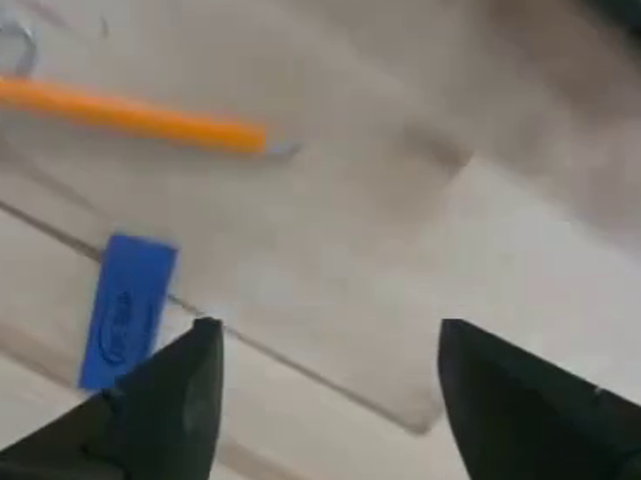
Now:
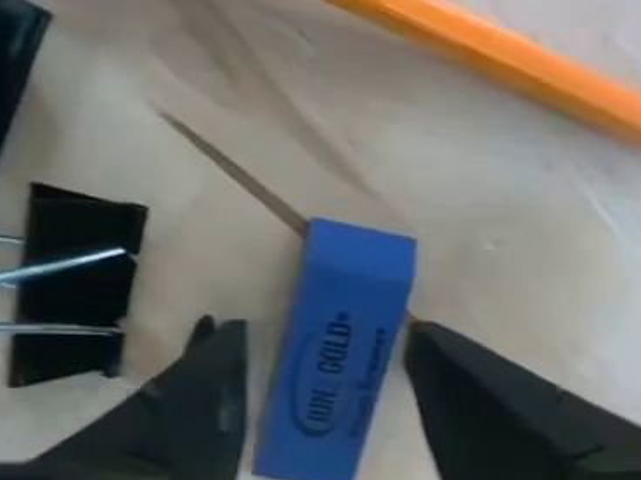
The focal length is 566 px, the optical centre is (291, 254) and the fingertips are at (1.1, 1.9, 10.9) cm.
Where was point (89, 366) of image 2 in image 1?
out of view
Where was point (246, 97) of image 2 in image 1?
[8, 167]
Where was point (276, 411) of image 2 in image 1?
[92, 354]
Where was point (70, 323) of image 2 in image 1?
out of view
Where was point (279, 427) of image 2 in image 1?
[94, 362]
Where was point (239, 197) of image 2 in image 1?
[18, 225]
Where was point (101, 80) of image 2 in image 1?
out of view
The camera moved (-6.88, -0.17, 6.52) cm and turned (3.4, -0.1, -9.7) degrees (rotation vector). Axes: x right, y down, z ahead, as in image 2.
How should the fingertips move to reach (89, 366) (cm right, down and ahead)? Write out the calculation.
Same point in image 1: out of view, so can't triangulate
Depth by eye ~ 10.3 cm
Right of the camera = (x - centre x) * depth / focal length = (89 - 291) * 10.3 / 566 = -3.7 cm
Down from the camera = (y - centre y) * depth / focal length = (366 - 254) * 10.3 / 566 = 2.0 cm
From the fingertips = (right, down, depth) - fingertips = (-3.7, 2.0, 10.3) - (1.1, 1.9, 10.9) = (-4.8, 0.1, -0.6) cm
If I closed now, would that point be between the fingertips? maybe
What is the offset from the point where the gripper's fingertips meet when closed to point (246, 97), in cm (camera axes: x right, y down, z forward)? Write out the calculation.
Same point in image 1: (8, 167)
Lens distortion: small
With the camera's turn undone = (8, 167) rotated by (-3.4, 0.1, 9.7) degrees = (28, 155)
Shift in x = 28 - 246 = -218 px
Pixels from centre = 28 - 291 = -263 px
Depth = (focal length * move right - pixels from centre * move ahead) / shift = (566 * (-6.88) - (-263) * 6.52) / (-218) = (-3894.08 - (-1714.76)) / (-218) = -2179.32 / (-218) = 10.0 cm
Right of the camera = (x - centre x) * depth / focal length = (246 - 291) * 10.0 / 566 = -0.8 cm
Down from the camera = (y - centre y) * depth / focal length = (97 - 254) * 10.0 / 566 = -2.8 cm
From the fingertips = (right, down, depth) - fingertips = (-0.8, -2.8, 10.0) - (1.1, 1.9, 10.9) = (-1.9, -4.7, -0.9) cm
If I closed now, would that point be between the fingertips? no
